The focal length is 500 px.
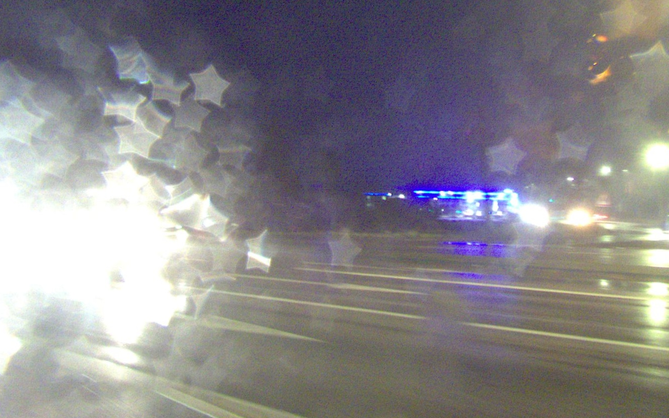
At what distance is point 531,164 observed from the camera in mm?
32524

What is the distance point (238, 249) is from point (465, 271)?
8.38m

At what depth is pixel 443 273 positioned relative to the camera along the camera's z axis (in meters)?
11.2

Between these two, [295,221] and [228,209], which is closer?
[295,221]

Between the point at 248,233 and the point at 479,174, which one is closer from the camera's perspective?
the point at 248,233

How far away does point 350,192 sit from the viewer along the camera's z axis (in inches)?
1465

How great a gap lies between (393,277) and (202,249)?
389 inches

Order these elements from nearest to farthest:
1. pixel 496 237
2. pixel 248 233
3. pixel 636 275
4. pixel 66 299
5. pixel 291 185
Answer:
pixel 636 275, pixel 66 299, pixel 496 237, pixel 248 233, pixel 291 185

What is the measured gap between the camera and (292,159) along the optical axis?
48.3m

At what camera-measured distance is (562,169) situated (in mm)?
37713

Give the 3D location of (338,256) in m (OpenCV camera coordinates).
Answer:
(0.13, 1.39, 14.84)

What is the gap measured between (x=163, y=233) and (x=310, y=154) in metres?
33.3

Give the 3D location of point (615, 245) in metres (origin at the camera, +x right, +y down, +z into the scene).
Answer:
(13.39, 1.72, 23.07)

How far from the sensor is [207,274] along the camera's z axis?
34.7ft

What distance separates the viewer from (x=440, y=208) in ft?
142

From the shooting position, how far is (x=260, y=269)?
11.5 meters

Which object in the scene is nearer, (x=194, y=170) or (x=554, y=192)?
(x=554, y=192)

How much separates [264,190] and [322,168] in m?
5.98

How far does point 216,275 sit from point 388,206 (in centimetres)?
2387

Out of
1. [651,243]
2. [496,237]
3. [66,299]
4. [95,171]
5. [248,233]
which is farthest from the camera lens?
[95,171]

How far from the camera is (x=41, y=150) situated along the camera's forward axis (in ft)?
220

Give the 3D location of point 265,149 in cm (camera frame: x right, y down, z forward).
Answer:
(-651, -546, 4722)

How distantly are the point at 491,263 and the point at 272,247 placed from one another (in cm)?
799
